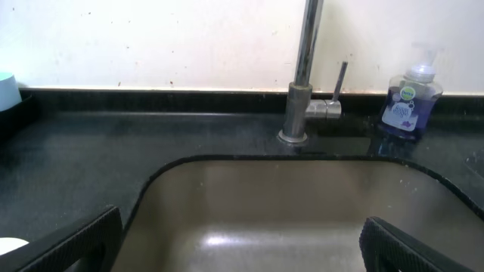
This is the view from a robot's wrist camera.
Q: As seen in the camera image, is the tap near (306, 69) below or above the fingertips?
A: Above
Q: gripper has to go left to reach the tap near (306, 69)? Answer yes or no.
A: No
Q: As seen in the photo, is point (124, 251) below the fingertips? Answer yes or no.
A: Yes
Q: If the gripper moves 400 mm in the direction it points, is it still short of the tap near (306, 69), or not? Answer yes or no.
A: No
